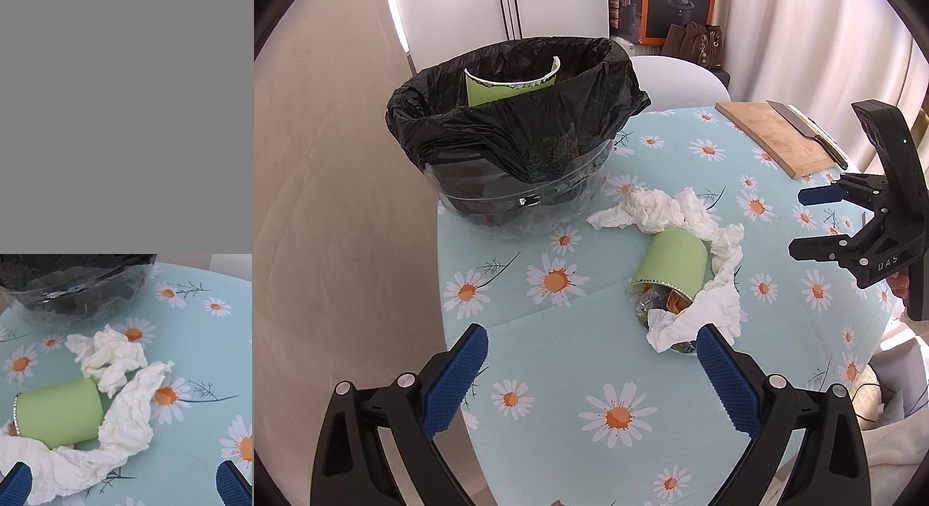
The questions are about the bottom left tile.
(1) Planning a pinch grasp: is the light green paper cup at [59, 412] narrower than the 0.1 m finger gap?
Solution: yes
